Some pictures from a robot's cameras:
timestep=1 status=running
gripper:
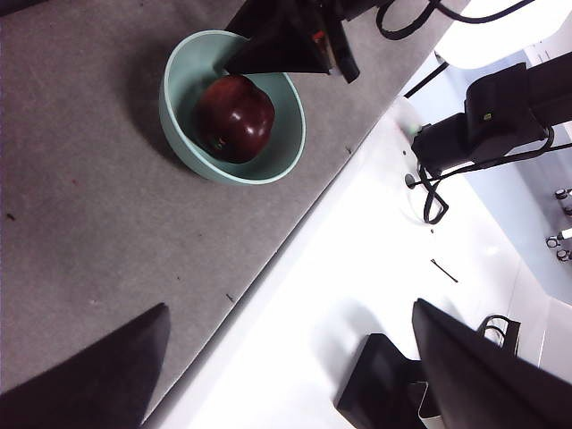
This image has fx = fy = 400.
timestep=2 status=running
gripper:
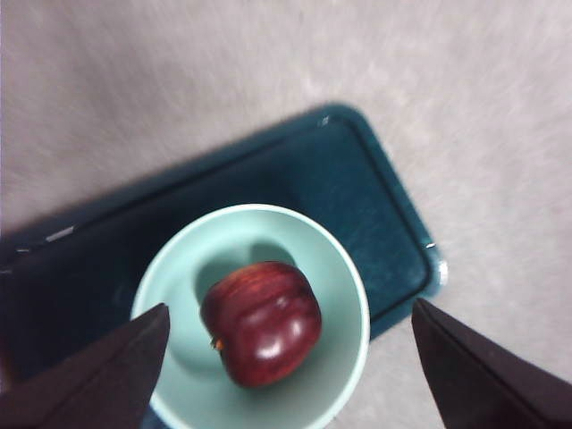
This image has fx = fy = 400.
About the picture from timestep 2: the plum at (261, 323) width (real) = 6 centimetres
